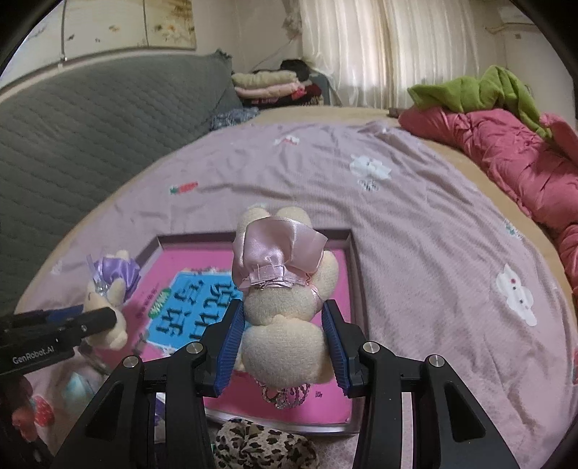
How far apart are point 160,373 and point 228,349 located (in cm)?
3.0

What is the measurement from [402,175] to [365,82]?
2361 mm

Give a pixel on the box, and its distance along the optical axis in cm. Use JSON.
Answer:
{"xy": [349, 238], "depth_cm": 27.2}

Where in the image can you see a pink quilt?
(513, 162)

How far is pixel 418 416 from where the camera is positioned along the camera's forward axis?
5.1 centimetres

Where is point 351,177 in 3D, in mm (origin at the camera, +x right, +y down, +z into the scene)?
(131, -138, 412)

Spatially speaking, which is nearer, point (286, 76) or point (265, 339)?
point (265, 339)

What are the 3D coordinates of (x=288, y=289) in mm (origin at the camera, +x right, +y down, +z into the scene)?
(2, 21, 111)

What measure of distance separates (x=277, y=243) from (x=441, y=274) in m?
0.220

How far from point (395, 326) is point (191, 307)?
22.1 centimetres

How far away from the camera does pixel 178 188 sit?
49.2cm

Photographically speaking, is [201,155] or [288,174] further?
[201,155]

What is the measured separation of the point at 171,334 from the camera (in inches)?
8.17

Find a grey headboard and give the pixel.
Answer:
(90, 108)

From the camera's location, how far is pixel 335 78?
1951 millimetres

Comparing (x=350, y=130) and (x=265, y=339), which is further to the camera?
(x=350, y=130)

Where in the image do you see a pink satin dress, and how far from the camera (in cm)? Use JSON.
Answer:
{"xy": [282, 282], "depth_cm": 11.0}

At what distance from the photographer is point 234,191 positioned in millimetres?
427

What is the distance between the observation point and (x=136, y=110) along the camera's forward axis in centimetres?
63.3

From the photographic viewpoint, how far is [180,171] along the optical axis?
571 millimetres

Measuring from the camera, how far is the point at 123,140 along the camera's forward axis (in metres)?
0.602
